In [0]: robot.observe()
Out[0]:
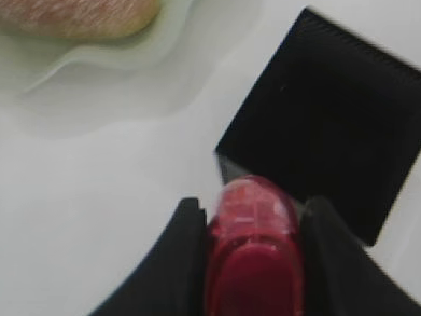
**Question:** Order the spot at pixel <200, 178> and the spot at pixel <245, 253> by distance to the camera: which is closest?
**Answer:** The spot at pixel <245, 253>.

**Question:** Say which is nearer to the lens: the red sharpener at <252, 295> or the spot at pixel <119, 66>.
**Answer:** The red sharpener at <252, 295>.

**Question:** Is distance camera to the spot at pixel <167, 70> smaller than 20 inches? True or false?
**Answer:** True.

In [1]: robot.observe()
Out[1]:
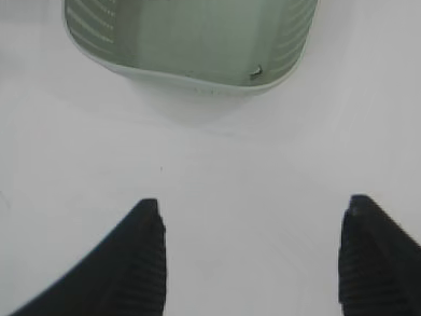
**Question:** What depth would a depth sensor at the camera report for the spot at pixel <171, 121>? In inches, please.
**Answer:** 15.8 inches.

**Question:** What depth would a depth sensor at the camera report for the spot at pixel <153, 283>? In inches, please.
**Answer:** 4.2 inches.

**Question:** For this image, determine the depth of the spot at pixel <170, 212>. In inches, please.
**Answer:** 15.6 inches.

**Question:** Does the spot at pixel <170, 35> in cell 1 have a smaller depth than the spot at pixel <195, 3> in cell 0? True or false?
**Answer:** False.

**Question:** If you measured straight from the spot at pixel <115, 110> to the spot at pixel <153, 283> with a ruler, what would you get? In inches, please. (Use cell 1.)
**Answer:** 12.1 inches.

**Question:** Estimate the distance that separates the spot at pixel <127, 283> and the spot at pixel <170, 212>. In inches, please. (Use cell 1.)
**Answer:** 12.1 inches.

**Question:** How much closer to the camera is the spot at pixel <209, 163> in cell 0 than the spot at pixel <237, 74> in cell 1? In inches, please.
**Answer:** 3.5 inches.

